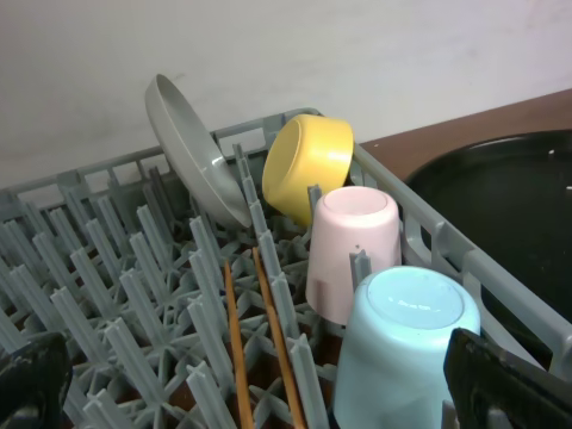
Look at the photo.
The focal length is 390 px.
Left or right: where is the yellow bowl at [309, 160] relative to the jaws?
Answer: Right
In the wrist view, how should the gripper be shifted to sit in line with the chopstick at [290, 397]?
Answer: Right by 1.9 cm, down by 13.7 cm
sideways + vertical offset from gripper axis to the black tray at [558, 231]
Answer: Right by 27.1 cm, down by 9.5 cm
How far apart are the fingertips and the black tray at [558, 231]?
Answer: 37.1 cm
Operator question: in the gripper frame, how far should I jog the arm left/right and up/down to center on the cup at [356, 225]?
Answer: Right by 6.3 cm, down by 4.5 cm
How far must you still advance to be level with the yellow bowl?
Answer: 26.9 cm
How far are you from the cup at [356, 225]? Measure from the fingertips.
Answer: 17.2 cm
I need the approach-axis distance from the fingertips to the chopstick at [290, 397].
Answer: 9.6 cm
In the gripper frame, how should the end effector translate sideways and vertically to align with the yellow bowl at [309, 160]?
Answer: Right by 4.4 cm, down by 3.9 cm
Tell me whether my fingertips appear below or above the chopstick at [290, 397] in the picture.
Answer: Above
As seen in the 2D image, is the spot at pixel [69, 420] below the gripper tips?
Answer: Yes
